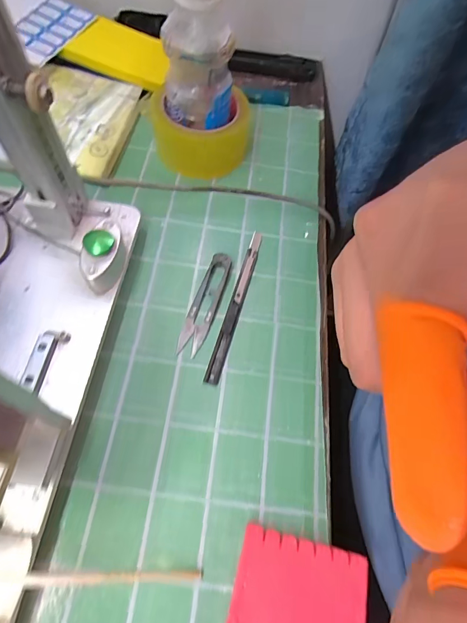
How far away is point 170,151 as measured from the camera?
35.9 centimetres

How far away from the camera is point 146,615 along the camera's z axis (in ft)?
0.734

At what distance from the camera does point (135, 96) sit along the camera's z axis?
412 mm

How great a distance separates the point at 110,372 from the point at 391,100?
41.7 cm

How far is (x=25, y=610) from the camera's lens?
215mm

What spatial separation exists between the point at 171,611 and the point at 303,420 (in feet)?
0.493

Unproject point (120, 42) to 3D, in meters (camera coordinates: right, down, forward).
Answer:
(-0.134, -0.317, 0.426)

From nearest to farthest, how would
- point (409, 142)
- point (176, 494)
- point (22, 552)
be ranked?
1. point (22, 552)
2. point (176, 494)
3. point (409, 142)

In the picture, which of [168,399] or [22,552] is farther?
[168,399]

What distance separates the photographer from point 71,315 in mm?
285

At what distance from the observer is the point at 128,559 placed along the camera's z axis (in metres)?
0.226

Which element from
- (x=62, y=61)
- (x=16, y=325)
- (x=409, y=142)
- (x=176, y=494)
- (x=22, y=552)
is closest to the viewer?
(x=22, y=552)

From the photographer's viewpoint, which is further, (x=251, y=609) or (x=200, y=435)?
(x=200, y=435)

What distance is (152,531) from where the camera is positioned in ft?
0.778

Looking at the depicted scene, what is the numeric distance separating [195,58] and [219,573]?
1.273ft

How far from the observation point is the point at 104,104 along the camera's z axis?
399mm

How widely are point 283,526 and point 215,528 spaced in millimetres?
46

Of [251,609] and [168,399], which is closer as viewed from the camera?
[251,609]

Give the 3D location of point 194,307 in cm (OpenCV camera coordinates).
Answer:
(-3.4, -0.4, 31.5)

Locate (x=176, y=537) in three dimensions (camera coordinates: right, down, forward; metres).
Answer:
(-0.038, 0.149, 0.238)

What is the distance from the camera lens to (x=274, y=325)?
12.49 inches

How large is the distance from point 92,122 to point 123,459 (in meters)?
0.340

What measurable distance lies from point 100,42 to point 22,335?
36.3 cm
